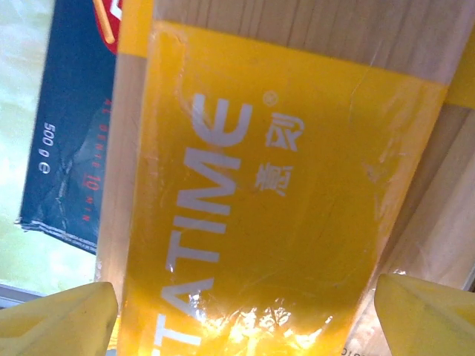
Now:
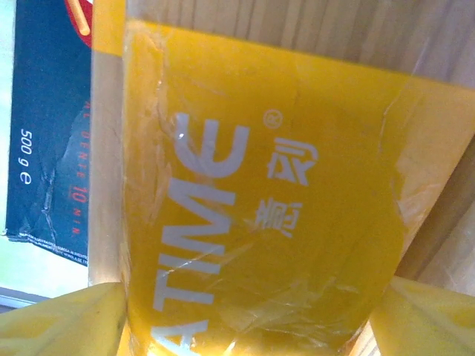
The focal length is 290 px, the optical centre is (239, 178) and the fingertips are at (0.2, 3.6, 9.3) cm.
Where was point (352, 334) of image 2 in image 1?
[337, 286]
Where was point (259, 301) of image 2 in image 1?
[258, 257]
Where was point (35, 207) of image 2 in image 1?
[50, 195]
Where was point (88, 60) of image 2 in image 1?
[112, 63]
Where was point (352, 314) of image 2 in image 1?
[336, 266]
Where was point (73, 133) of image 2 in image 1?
[91, 127]
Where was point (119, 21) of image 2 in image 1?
[145, 25]
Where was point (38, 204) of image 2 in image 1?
[54, 192]
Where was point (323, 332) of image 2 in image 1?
[312, 285]
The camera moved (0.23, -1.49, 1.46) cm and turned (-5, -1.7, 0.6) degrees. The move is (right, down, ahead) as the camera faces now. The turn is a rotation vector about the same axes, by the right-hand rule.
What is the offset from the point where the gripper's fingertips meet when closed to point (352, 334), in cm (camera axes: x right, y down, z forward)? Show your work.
Match in image 1: (337, 286)
Lens distortion: small
With the camera's turn undone = (337, 286) rotated by (5, 1.7, -0.6) degrees = (345, 258)
Parallax in y = 258 − 334 = -76 px
Pixels from centre = 258 − 178 = 80 px
Depth = (focal length × move down − pixels from centre × move ahead) / parallax = (290 × (-1.49) − 80 × 1.46) / (-76) = (-432.1 − 116.8) / (-76) = -548.9 / (-76) = 7.2 cm
Right of the camera = (x − centre x) × depth / focal length = (352 − 239) × 7.2 / 290 = 2.8 cm
Down from the camera = (y − centre y) × depth / focal length = (334 − 178) × 7.2 / 290 = 3.9 cm
From the fingertips = (right, down, depth) − fingertips = (2.8, 3.9, 7.2) − (0.2, 3.6, 9.3) = (2.6, 0.3, -2.1) cm
Would the fingertips close on that exact spot? maybe
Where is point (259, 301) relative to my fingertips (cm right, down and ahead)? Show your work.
Match in image 1: (258, 257)
Lens distortion: small
With the camera's turn undone = (258, 257) rotated by (5, 1.7, -0.6) degrees = (267, 230)
Parallax in y = 230 − 301 = -71 px
Pixels from centre = 230 − 178 = 52 px
Depth = (focal length × move down − pixels from centre × move ahead) / parallax = (290 × (-1.49) − 52 × 1.46) / (-71) = (-432.1 − 75.92) / (-71) = -508.02 / (-71) = 7.2 cm
Right of the camera = (x − centre x) × depth / focal length = (259 − 239) × 7.2 / 290 = 0.5 cm
Down from the camera = (y − centre y) × depth / focal length = (301 − 178) × 7.2 / 290 = 3.1 cm
From the fingertips = (right, down, depth) − fingertips = (0.5, 3.1, 7.2) − (0.2, 3.6, 9.3) = (0.3, -0.5, -2.1) cm
Would the fingertips close on that exact spot? maybe
